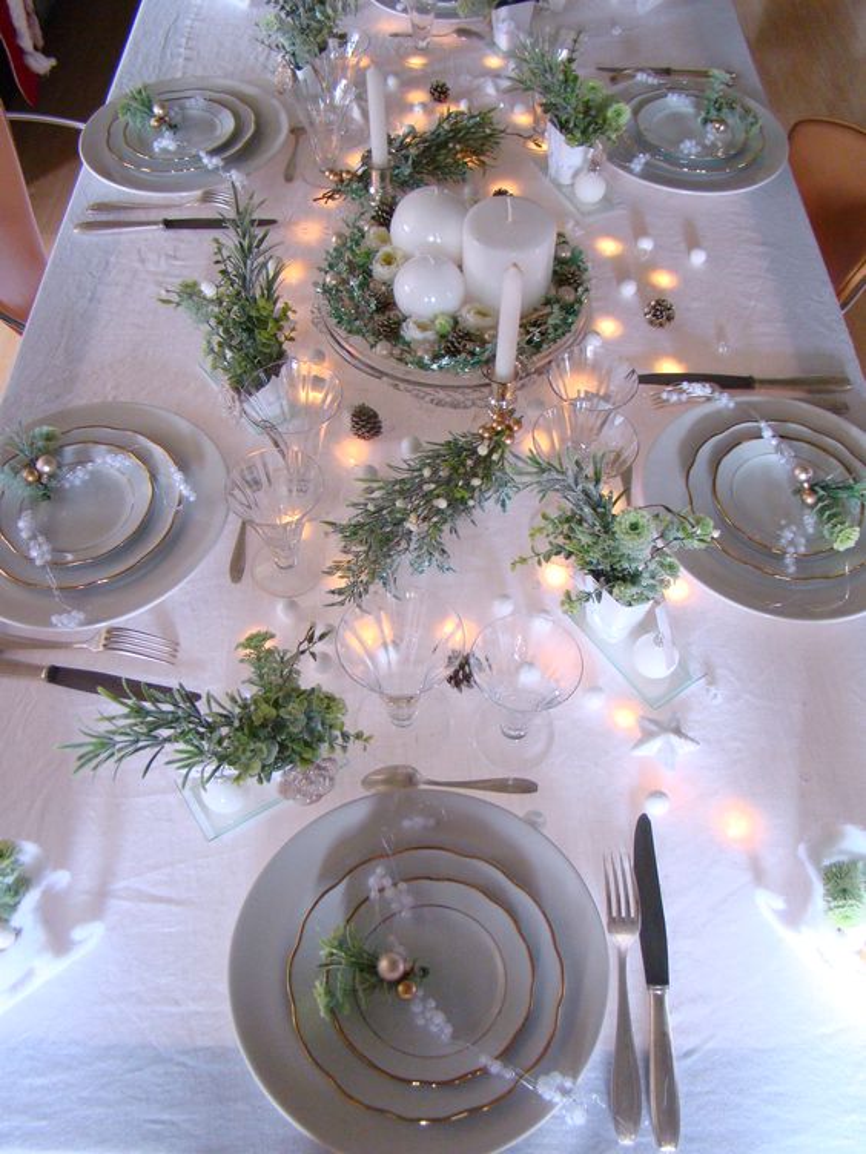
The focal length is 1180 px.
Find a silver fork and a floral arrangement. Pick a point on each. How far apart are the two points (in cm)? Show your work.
Silver fork: pixel (624, 1032), depth ≈ 82.1 cm
Floral arrangement: pixel (229, 722), depth ≈ 82.6 cm
Gap in the image plane ≈ 35.1 cm
Depth gap = 82.6 − 82.1 = 0.5 cm
Total distance = √(gap in the image plane² + depth gap²) = √(35.1² + 0.5²) = 35.1 cm
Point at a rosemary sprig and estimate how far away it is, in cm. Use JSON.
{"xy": [429, 155], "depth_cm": 133.3}
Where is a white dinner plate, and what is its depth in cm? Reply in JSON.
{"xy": [198, 177], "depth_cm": 136.2}
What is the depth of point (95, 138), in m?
1.398
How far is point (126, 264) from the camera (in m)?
1.300
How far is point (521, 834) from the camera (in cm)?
87.6
